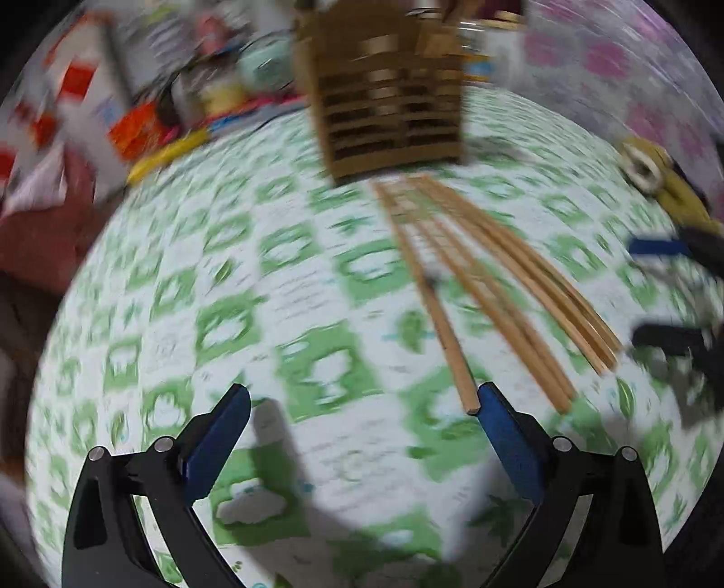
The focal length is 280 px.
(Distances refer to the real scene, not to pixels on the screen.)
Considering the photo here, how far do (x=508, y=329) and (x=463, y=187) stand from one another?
145 mm

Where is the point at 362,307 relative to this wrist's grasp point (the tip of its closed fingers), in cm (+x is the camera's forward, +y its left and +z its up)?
(1.5, 0.0, 3.5)

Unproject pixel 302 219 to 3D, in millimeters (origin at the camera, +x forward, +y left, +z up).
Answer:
(201, 47, 68)

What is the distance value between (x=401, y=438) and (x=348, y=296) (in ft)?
0.262

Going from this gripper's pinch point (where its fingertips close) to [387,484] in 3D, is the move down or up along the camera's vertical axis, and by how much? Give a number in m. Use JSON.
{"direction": "down", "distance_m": 0.033}

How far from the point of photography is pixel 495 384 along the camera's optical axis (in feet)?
0.371

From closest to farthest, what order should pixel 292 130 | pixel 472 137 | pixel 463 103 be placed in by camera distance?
pixel 463 103, pixel 472 137, pixel 292 130

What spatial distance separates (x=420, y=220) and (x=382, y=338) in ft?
0.321

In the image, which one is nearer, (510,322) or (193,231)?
(510,322)

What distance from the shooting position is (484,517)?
3.06 inches

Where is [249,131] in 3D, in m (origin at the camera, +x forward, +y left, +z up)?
(0.415, 0.215, 0.334)

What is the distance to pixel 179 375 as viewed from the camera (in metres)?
0.127

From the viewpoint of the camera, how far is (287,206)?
215 millimetres

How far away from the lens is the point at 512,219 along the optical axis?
0.184 meters

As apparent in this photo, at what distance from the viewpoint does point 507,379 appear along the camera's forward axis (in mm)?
114

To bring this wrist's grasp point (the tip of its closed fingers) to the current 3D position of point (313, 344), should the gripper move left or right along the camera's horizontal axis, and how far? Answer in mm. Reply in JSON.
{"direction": "left", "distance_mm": 24}

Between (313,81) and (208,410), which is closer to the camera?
(208,410)

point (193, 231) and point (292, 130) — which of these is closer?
point (193, 231)

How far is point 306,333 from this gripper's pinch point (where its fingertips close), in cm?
3.7

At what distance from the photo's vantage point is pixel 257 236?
0.636ft

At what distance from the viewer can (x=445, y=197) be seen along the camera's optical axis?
203 millimetres

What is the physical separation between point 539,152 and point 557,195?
11.6 cm

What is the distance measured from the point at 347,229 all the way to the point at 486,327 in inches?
4.41

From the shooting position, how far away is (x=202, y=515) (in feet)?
0.267

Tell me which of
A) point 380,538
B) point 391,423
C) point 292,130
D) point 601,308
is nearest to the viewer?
point 380,538

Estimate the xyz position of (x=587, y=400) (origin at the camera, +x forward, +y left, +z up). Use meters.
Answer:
(0.099, -0.111, -0.045)

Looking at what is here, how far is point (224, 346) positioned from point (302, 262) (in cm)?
7.1
